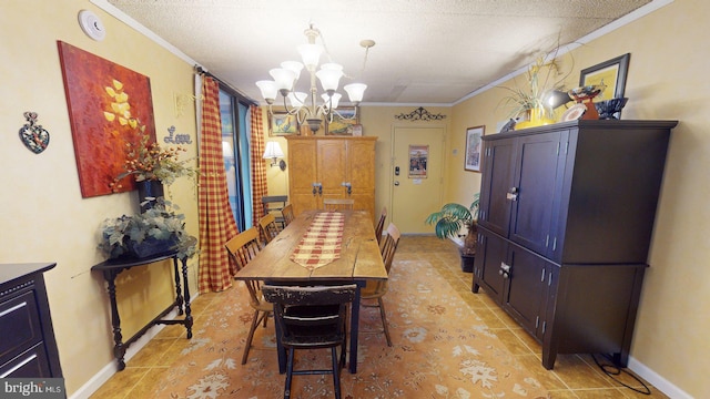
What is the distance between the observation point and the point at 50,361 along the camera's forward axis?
1039mm

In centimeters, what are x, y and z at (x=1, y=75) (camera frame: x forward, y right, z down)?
(122, -160, -56)

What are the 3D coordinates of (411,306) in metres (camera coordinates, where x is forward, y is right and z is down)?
(2.65, 0.55, 1.05)

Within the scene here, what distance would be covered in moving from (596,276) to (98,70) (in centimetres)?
344

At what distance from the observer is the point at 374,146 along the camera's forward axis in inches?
175

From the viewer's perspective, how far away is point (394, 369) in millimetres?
1855

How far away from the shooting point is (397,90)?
3893 mm

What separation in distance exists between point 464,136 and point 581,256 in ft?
9.71

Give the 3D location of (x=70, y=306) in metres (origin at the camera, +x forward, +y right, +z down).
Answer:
(1.56, -1.64, 0.62)

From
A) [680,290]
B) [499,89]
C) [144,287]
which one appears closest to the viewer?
[680,290]

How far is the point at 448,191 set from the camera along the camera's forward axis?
16.4ft

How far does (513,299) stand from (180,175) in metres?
2.83

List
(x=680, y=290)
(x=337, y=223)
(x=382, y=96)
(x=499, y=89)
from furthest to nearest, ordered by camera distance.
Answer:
(x=382, y=96), (x=499, y=89), (x=337, y=223), (x=680, y=290)

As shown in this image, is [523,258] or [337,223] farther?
[337,223]

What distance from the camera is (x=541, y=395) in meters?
1.66

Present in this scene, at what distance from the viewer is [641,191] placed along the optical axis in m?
1.70

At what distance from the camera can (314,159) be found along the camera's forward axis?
4340 mm

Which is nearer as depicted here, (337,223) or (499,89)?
(337,223)

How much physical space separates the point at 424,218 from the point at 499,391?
359 cm

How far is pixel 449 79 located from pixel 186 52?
2859 mm

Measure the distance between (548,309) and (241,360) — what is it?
7.16 feet

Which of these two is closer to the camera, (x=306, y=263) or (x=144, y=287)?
(x=306, y=263)

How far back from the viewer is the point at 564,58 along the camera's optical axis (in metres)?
2.44
